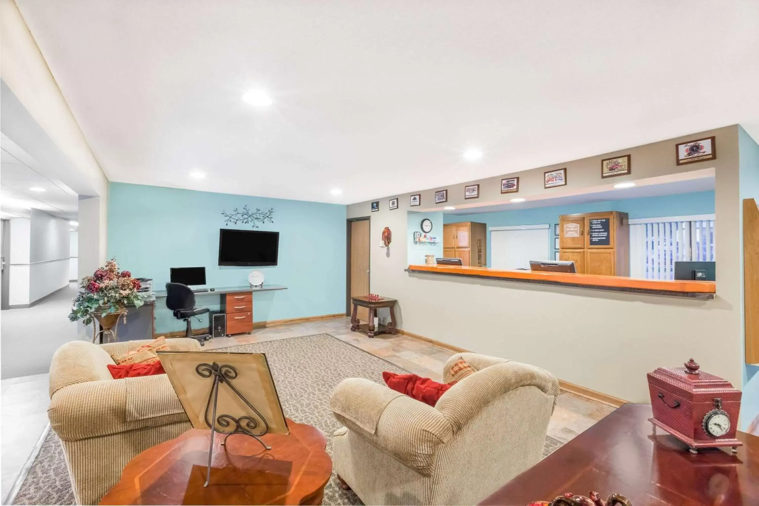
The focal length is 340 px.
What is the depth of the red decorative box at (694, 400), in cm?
103.0
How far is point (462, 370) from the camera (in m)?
2.045
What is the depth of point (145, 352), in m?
2.324
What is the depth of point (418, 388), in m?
1.762
